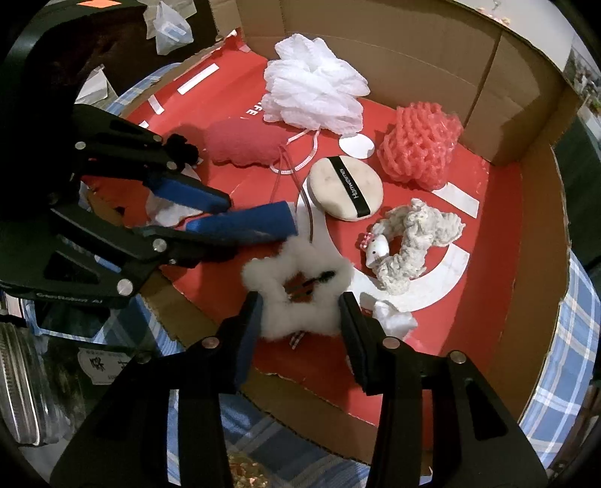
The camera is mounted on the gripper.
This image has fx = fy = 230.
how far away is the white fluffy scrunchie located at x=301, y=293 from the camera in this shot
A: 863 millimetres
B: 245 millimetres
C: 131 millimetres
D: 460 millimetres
C

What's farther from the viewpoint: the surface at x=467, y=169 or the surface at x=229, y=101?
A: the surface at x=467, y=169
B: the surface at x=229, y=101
B

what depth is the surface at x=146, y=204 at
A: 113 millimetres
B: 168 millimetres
B

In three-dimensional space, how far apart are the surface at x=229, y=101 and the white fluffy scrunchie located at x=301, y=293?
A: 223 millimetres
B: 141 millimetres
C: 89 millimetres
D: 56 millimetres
A

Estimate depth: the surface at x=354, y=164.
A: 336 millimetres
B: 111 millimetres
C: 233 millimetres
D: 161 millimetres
D

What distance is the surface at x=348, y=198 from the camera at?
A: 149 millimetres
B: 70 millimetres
A

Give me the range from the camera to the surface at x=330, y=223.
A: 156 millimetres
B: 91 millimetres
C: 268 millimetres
A

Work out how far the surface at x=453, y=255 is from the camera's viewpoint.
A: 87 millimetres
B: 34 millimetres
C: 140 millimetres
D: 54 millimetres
C

